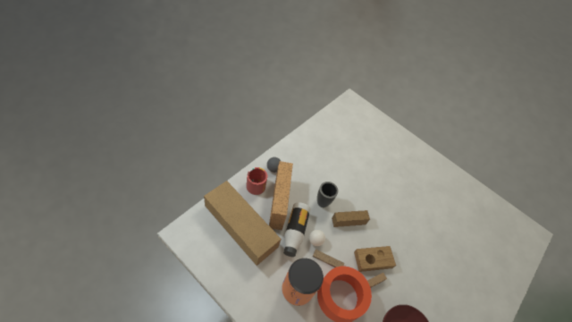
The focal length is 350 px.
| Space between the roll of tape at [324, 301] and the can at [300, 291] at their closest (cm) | 0.9 |
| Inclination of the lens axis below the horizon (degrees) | 55 |
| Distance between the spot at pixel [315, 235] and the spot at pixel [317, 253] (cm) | 4.6 |
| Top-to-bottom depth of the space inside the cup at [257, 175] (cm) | 5.3 |
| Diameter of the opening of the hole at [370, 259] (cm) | 2.5 |
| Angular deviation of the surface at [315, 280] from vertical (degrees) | 88 |
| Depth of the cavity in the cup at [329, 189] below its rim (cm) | 6.6 |
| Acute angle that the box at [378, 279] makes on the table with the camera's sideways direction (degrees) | 26 |
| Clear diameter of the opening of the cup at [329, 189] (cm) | 4.0 |
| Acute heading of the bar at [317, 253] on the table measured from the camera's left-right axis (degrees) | 24 |
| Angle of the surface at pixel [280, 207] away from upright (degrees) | 90 |
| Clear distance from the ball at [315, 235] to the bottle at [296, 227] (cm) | 1.3 |
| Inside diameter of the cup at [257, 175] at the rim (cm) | 4.5 |
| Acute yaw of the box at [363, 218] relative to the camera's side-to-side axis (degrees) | 8 |
